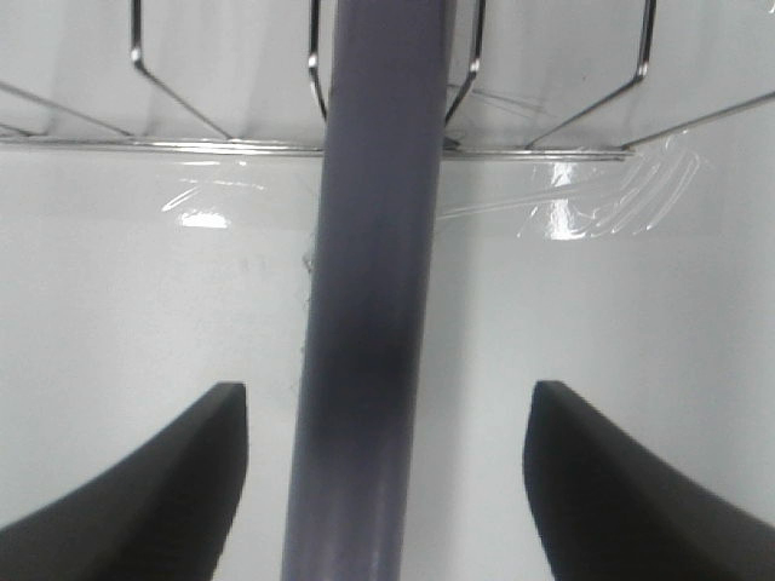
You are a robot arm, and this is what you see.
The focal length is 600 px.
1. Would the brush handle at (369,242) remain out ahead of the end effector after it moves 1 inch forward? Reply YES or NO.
YES
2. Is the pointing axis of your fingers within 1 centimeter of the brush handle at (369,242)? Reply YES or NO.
NO
